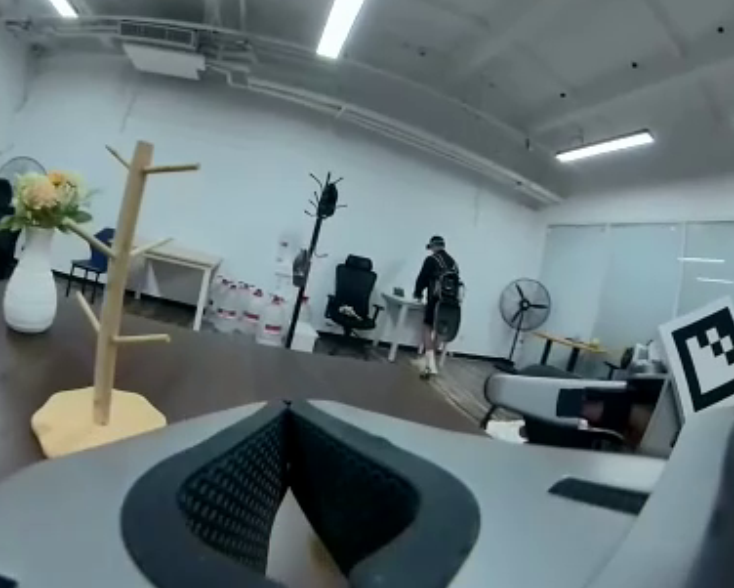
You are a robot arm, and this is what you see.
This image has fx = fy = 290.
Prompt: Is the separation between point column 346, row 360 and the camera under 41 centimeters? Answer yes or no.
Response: No

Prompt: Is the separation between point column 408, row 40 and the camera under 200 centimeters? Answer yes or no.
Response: No

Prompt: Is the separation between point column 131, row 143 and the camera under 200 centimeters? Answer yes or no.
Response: No

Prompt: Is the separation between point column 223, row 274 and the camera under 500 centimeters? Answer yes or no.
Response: Yes

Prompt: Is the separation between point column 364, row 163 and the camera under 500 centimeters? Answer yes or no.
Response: Yes

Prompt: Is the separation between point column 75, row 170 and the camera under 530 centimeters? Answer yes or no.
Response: Yes

